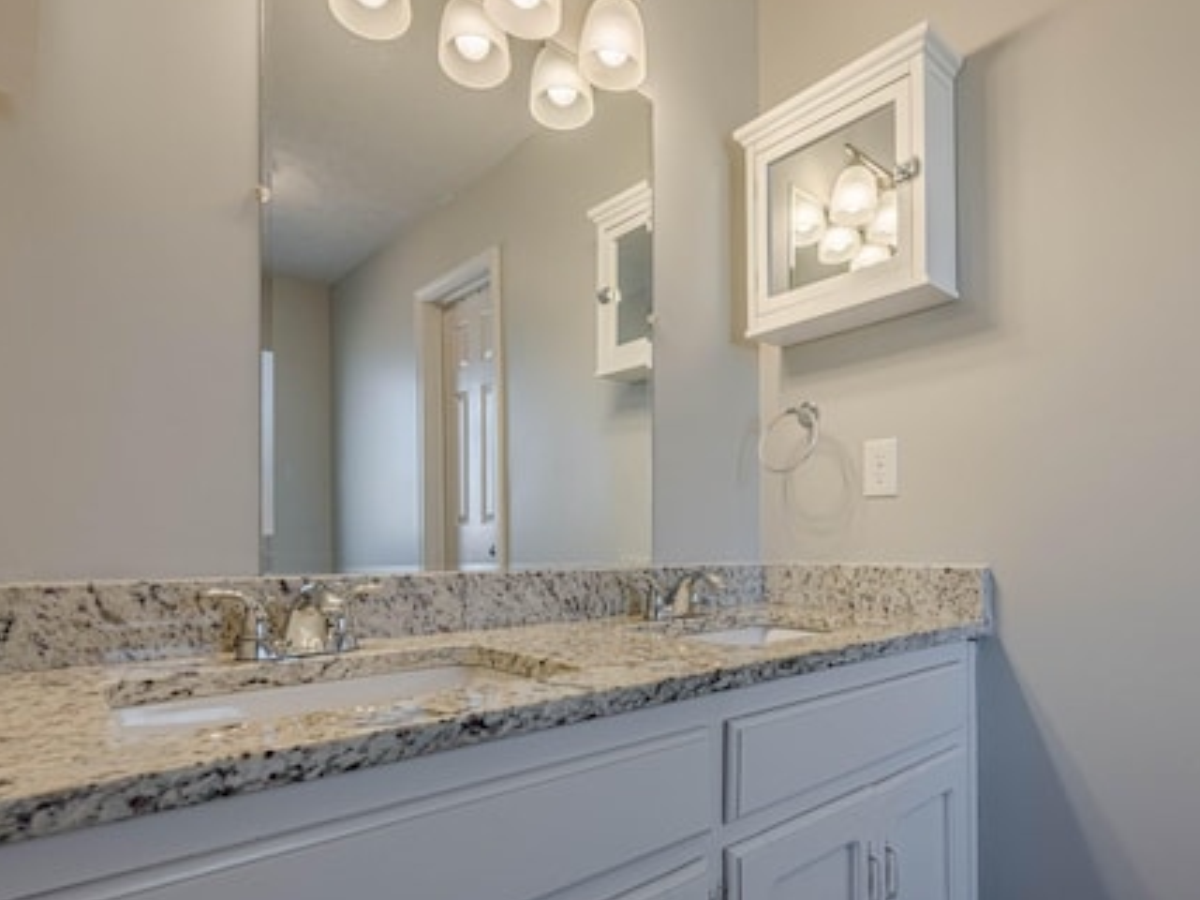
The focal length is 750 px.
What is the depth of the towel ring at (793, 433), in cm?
176.4
